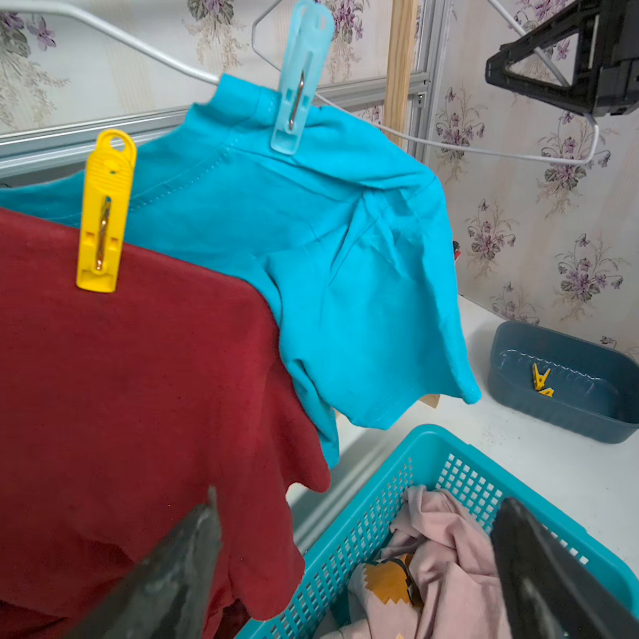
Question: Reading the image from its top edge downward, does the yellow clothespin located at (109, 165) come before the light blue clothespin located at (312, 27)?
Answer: no

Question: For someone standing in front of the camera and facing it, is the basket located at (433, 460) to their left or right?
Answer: left

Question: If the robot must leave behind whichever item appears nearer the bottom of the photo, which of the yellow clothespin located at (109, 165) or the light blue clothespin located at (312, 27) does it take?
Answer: the light blue clothespin

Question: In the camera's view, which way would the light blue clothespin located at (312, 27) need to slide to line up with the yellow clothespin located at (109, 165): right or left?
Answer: left

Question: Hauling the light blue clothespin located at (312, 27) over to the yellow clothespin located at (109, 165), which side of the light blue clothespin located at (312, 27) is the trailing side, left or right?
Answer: right

